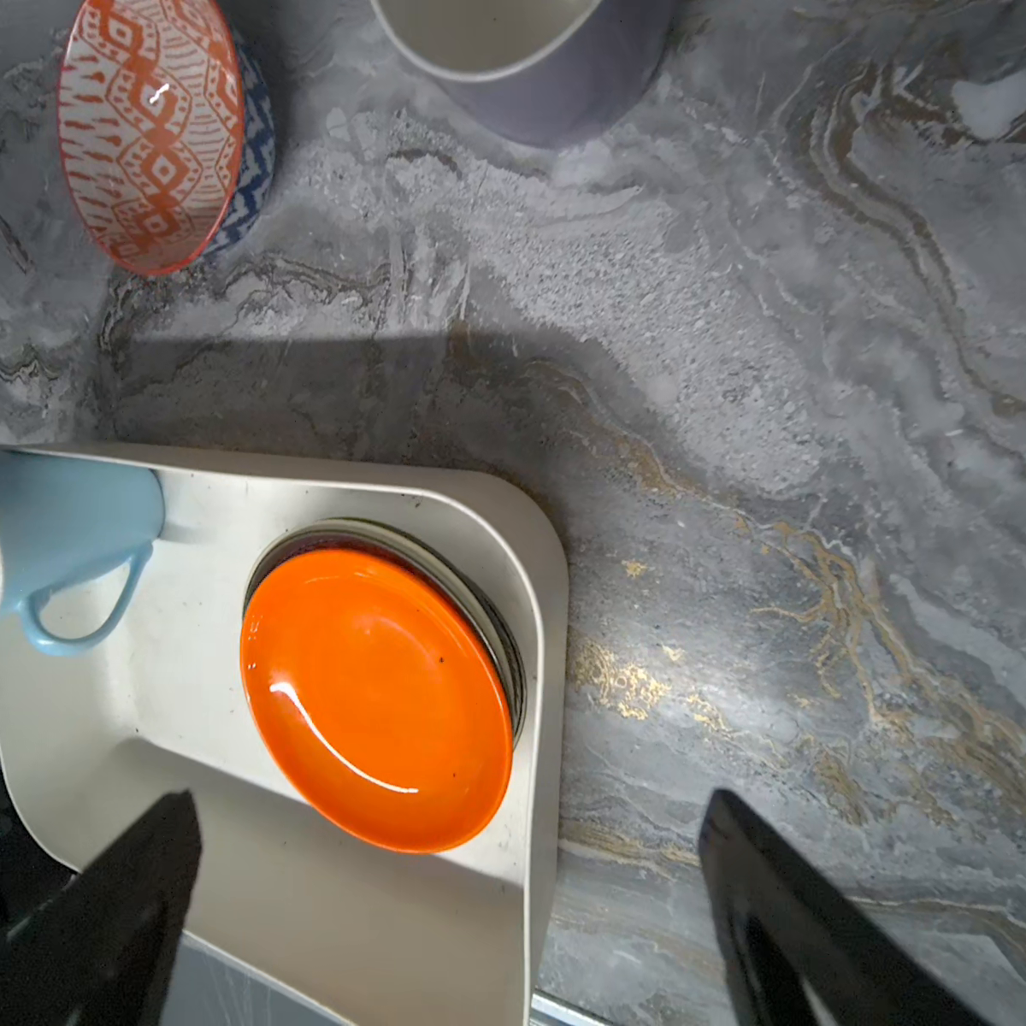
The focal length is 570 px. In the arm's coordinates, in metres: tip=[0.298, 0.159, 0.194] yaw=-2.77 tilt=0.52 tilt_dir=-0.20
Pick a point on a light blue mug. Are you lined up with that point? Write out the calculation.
Light blue mug: pixel (23, 525)
Where the gripper would land: (622, 543)
Error right in the image ≈ -0.277 m
Error up in the image ≈ 0.001 m
Image right, in the arm's axes = (cos(yaw), sin(yaw)) = (cos(-2.77), sin(-2.77)) = (-0.932, -0.363)
Image up, in the arm's axes = (-sin(yaw), cos(yaw)) = (0.363, -0.932)
Move = error right · image right + error up · image up = -0.277 · (-0.932, -0.363) + 0.001 · (0.363, -0.932) = (0.259, 0.100) m
Target = tip + move = (0.298, 0.159) + (0.259, 0.100) = (0.557, 0.259) m
Distance to move = √(0.259² + 0.100²) = 0.278 m
Lined up (within 0.02 m)? 0.278 ≥ 0.02, so no
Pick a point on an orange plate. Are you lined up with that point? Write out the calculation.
Orange plate: pixel (370, 678)
Where the gripper would land: (622, 543)
Error right in the image ≈ -0.113 m
Error up in the image ≈ -0.069 m
Image right, in the arm's axes = (cos(yaw), sin(yaw)) = (cos(-2.77), sin(-2.77)) = (-0.932, -0.363)
Image up, in the arm's axes = (-sin(yaw), cos(yaw)) = (0.363, -0.932)
Move = error right · image right + error up · image up = -0.113 · (-0.932, -0.363) + (-0.069) · (0.363, -0.932) = (0.080, 0.105) m
Target = tip + move = (0.298, 0.159) + (0.080, 0.105) = (0.378, 0.264) m
Distance to move = √(0.080² + 0.105²) = 0.132 m
Lined up (within 0.02 m)? 0.132 ≥ 0.02, so no
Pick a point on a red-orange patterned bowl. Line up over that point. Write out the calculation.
Red-orange patterned bowl: pixel (148, 109)
Where the gripper would land: (622, 543)
Error right in the image ≈ -0.244 m
Error up in the image ≈ 0.197 m
Image right, in the arm's axes = (cos(yaw), sin(yaw)) = (cos(-2.77), sin(-2.77)) = (-0.932, -0.363)
Image up, in the arm's axes = (-sin(yaw), cos(yaw)) = (0.363, -0.932)
Move = error right · image right + error up · image up = -0.244 · (-0.932, -0.363) + 0.197 · (0.363, -0.932) = (0.299, -0.095) m
Target = tip + move = (0.298, 0.159) + (0.299, -0.095) = (0.597, 0.064) m
Distance to move = √(0.299² + (-0.095)²) = 0.314 m
Lined up already (within 0.02 m)? 0.314 ≥ 0.02, so no
